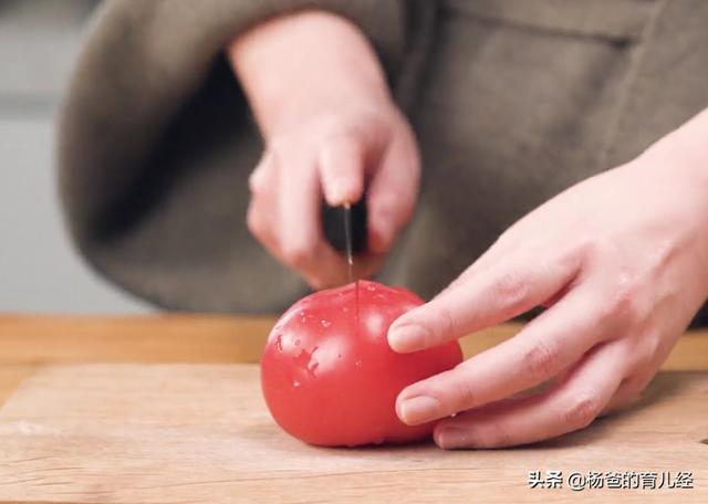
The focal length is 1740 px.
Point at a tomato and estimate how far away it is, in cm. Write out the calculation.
Pixel: (345, 367)
Edge pixels: (266, 400), (456, 343)
Span in the image = √((456 - 266)² + (400 - 343)²) = 198 px
Real span ≈ 7.2 cm
Distance from the camera = focal length × real span / span in the image = 1740 × 7.2 / 198 = 63.3 cm
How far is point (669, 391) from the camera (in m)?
0.698
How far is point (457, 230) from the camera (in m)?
0.879
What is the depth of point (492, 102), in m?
0.874
